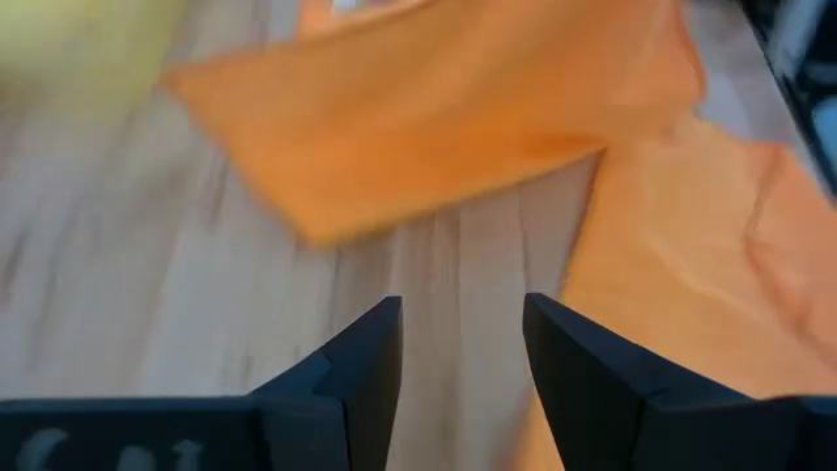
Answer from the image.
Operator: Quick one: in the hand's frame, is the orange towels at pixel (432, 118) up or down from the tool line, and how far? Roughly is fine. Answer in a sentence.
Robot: The gripper's vertical error to the orange towels at pixel (432, 118), expressed in its own frame, is 3 centimeters up.
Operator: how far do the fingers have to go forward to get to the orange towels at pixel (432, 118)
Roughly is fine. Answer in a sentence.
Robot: The approach-axis offset between the TCP and the orange towels at pixel (432, 118) is 23 centimeters.
